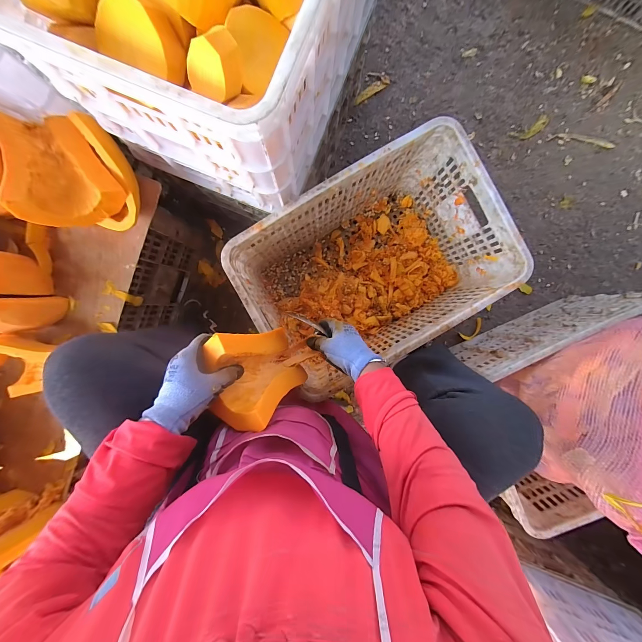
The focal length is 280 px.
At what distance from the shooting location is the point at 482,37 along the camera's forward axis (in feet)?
2.591

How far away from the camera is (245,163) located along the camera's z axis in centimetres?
39.3

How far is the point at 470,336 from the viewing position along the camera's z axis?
841 millimetres

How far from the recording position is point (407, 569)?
23.3 cm

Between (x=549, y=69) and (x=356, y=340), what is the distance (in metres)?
0.993

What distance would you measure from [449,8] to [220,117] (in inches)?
37.33

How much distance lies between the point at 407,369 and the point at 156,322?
2.080ft

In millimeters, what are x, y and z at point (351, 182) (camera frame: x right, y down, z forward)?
(62, -278, 568)

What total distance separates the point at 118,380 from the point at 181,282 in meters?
0.453

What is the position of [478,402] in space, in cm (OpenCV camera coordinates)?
(23.4, 12.1, 42.1)

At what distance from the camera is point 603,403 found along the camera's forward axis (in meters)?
0.457

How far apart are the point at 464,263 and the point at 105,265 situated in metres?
0.813

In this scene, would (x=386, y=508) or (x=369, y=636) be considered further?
(x=386, y=508)

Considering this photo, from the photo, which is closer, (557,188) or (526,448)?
(526,448)

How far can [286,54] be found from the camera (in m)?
0.281

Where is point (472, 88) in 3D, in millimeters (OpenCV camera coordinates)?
(428, -659, 801)

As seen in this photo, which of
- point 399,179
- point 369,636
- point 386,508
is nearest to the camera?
point 369,636

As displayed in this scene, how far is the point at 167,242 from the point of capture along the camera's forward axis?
0.646m

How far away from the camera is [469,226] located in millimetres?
638

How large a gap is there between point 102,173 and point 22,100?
0.138 meters

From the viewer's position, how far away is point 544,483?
26.73 inches

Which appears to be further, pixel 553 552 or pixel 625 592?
pixel 625 592

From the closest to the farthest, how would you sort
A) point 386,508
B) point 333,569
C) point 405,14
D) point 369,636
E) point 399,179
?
point 369,636
point 333,569
point 386,508
point 399,179
point 405,14
